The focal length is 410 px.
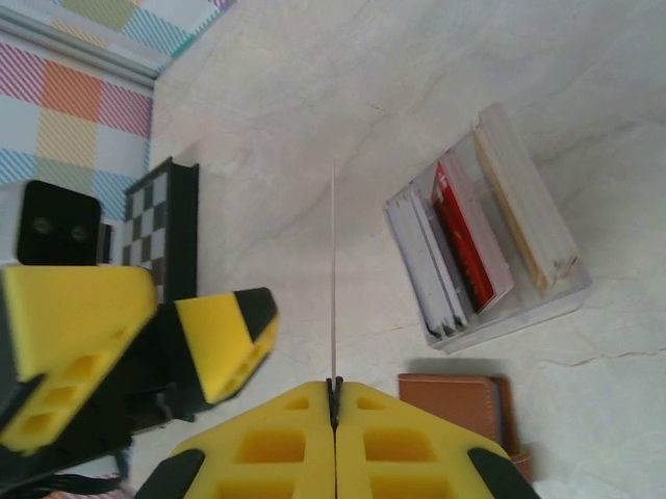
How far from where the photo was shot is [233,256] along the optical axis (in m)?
0.502

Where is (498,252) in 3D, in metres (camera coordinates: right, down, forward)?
(0.088, 0.001, 0.210)

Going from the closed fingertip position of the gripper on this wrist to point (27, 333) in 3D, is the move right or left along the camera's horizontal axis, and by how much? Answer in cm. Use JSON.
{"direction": "left", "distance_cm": 8.4}

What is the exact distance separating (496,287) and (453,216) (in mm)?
54

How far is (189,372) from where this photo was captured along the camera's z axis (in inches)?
8.27

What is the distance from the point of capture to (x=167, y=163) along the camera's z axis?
0.579 metres

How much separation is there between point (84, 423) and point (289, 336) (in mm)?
254

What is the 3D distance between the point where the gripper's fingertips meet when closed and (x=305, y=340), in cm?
30.7

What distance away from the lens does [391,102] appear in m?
0.350

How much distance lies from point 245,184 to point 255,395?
24.7cm

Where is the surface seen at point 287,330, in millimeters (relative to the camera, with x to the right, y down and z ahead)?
(-41, 80, 416)

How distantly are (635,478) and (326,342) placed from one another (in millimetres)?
233

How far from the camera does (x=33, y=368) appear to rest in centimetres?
10.8

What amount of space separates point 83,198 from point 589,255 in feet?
0.917

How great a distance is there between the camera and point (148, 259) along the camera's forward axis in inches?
23.20

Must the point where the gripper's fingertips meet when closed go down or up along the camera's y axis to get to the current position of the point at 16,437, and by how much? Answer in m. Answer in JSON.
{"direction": "down", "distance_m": 0.020}

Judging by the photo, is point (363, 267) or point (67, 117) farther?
point (67, 117)

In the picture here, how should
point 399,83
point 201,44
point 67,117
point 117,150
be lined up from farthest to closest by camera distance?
point 117,150 > point 67,117 > point 201,44 > point 399,83

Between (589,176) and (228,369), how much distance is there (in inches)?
9.06

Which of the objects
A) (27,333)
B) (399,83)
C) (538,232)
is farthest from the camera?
(399,83)

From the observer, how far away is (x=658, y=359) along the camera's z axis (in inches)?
8.17

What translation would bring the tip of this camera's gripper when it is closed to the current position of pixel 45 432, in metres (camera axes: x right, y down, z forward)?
(-0.091, 0.023, 0.036)

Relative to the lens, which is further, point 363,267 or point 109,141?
point 109,141

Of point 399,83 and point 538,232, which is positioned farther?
point 399,83

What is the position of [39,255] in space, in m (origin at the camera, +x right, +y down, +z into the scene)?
(-0.134, 0.002, 0.188)

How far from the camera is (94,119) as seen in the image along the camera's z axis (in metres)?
0.738

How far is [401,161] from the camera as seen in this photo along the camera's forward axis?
33.6 cm
